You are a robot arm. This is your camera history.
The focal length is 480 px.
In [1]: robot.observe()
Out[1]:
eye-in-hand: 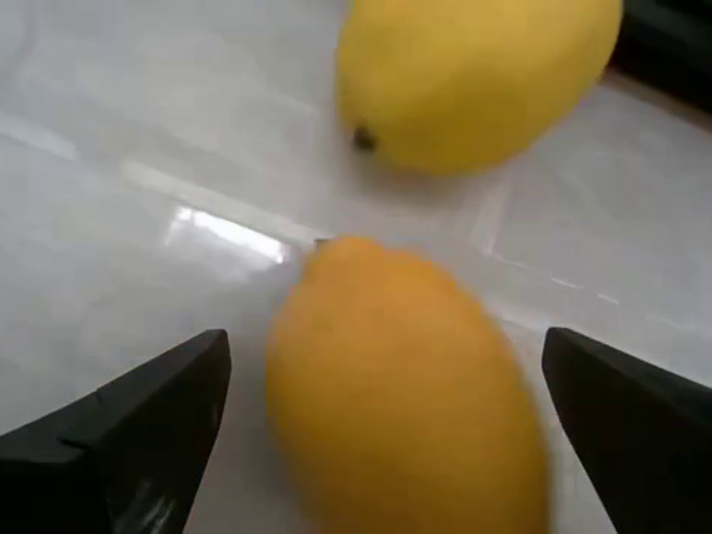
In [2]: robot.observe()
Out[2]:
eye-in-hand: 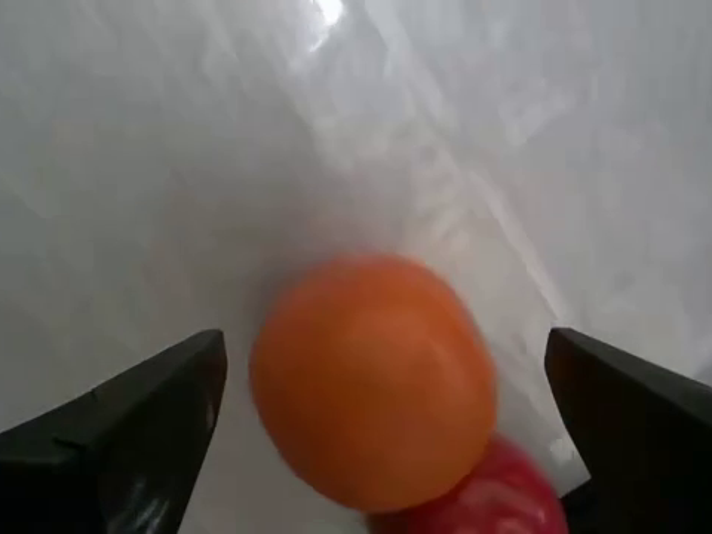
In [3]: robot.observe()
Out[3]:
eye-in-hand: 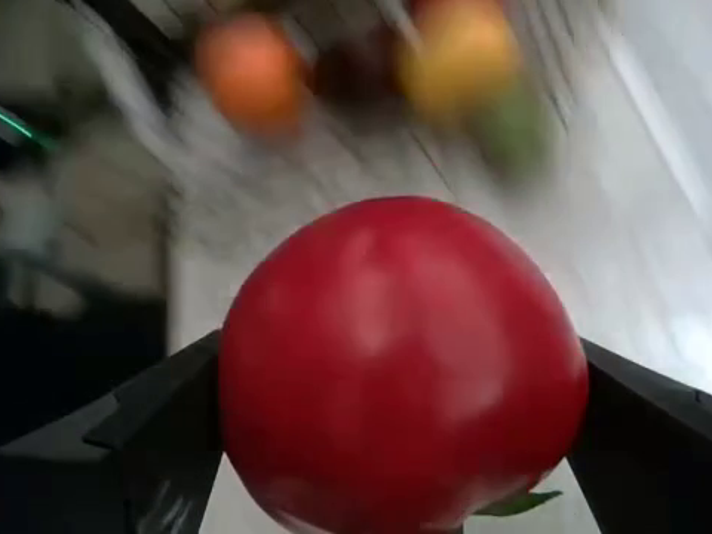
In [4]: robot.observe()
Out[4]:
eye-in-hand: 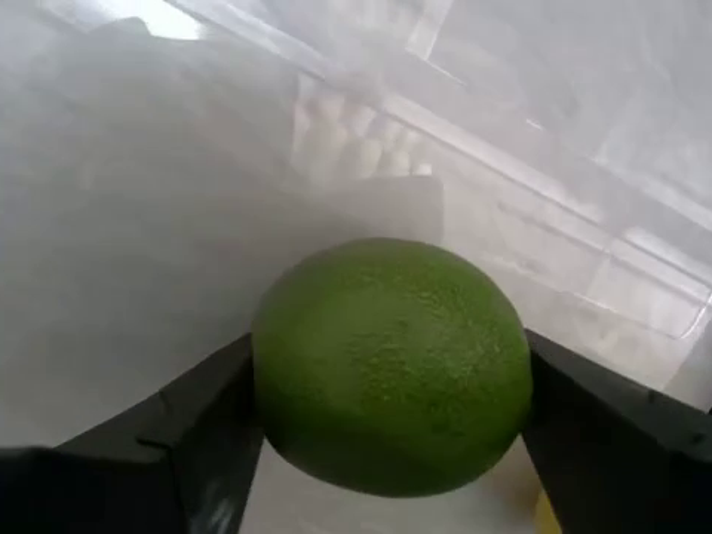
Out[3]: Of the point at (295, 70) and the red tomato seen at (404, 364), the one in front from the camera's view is the red tomato seen at (404, 364).
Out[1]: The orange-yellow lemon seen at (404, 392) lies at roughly 3.6 inches from the camera.
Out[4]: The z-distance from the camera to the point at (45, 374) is 4.2 inches.
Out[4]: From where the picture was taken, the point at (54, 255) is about 4.0 inches away.
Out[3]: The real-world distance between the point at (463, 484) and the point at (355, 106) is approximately 12.9 inches.
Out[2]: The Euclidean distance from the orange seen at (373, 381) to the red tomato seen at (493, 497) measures 3.4 inches.
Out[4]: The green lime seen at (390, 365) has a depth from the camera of 3.1 inches.
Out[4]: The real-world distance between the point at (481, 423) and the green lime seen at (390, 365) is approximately 0.7 inches.
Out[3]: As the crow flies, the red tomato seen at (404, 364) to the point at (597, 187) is 9.9 inches.
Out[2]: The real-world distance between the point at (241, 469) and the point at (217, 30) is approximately 6.9 inches.
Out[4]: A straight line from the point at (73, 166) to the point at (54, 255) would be 0.8 inches long.
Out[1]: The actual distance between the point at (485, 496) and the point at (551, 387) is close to 1.2 inches.
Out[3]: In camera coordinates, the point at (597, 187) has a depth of 10.9 inches.
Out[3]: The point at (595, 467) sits 3.4 inches from the camera.
